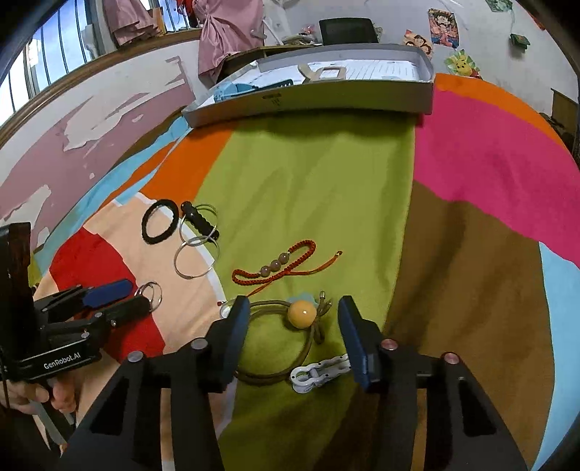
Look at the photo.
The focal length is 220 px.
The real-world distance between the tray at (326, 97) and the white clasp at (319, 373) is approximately 22.3 cm.
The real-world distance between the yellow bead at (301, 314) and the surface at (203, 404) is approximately 8.5 cm.
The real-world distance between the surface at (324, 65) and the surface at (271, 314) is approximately 39.2 cm.
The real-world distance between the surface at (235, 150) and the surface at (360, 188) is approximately 14.7 cm.
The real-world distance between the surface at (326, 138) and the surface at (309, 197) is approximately 6.8 cm.
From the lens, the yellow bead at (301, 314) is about 12.8 cm away.
